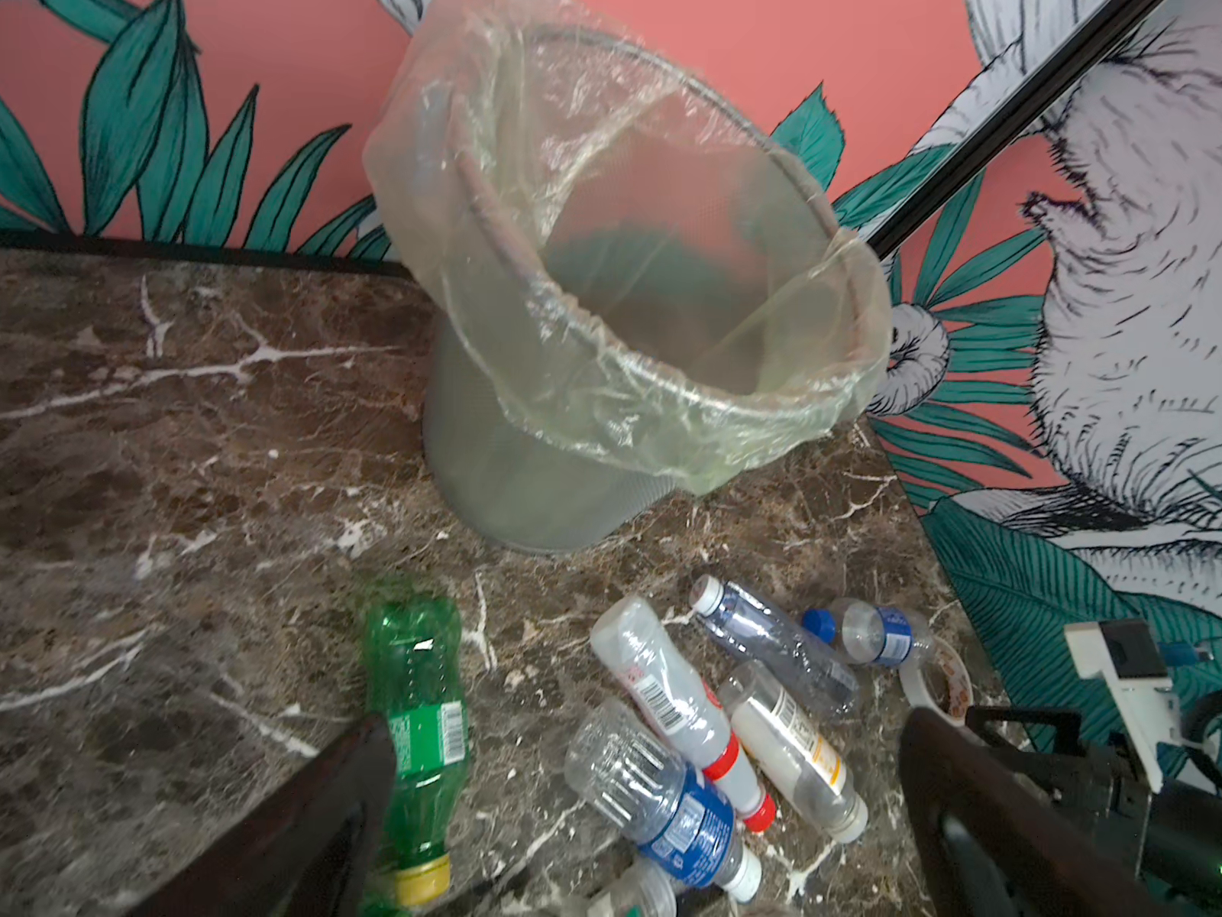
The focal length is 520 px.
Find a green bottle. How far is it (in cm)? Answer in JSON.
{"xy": [410, 638], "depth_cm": 33.2}
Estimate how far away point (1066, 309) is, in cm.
64.5
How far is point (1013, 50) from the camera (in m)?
0.59
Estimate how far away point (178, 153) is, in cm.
39.3
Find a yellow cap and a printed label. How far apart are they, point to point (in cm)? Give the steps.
Yellow cap: at (421, 883), depth ≈ 29.3 cm
Printed label: at (690, 848), depth ≈ 35.6 cm
Gap across the image ≈ 16.2 cm
Depth gap = 35.6 - 29.3 = 6.3 cm
Total distance = sqrt(gap across the image^2 + depth gap^2) = sqrt(16.2^2 + 6.3^2) = 17.4 cm
